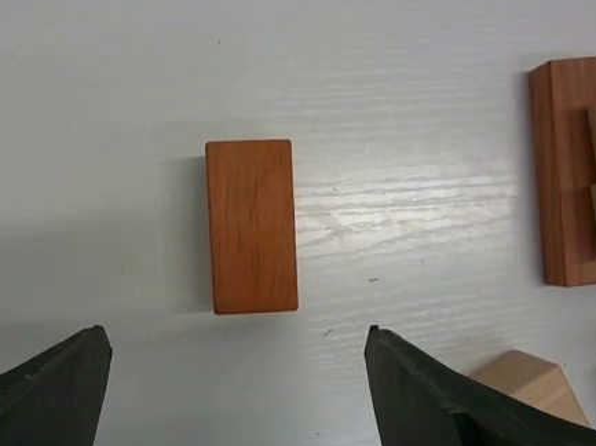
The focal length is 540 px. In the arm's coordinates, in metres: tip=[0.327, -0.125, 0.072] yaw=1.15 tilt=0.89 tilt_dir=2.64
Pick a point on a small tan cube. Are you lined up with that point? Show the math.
Small tan cube: at (523, 377)
Going straight down, the gripper lands at: (226, 324)
Error right in the picture ≈ 0.111 m
Error up in the picture ≈ -0.020 m
Picture right, in the arm's axes = (cos(yaw), sin(yaw)) = (cos(1.15), sin(1.15)) = (0.408, 0.913)
Picture up, in the arm's axes = (-sin(yaw), cos(yaw)) = (-0.913, 0.408)
Move = error right · picture right + error up · picture up = 0.111 · (0.408, 0.913) + (-0.020) · (-0.913, 0.408) = (0.064, 0.093) m
Target = tip + move = (0.327, -0.125) + (0.064, 0.093) = (0.391, -0.032) m
Distance to move = √(0.064² + 0.093²) = 0.113 m
Lined up (within 0.02 m)? 0.113 ≥ 0.02, so no
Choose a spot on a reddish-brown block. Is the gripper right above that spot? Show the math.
Reddish-brown block: at (251, 171)
Going straight down, the gripper lands at: (226, 324)
Error right in the picture ≈ 0.009 m
Error up in the picture ≈ 0.054 m
Picture right, in the arm's axes = (cos(yaw), sin(yaw)) = (cos(1.15), sin(1.15)) = (0.408, 0.913)
Picture up, in the arm's axes = (-sin(yaw), cos(yaw)) = (-0.913, 0.408)
Move = error right · picture right + error up · picture up = 0.009 · (0.408, 0.913) + 0.054 · (-0.913, 0.408) = (-0.046, 0.030) m
Target = tip + move = (0.327, -0.125) + (-0.046, 0.030) = (0.281, -0.095) m
Distance to move = √((-0.046)² + 0.030²) = 0.055 m
Lined up (within 0.02 m)? 0.055 ≥ 0.02, so no
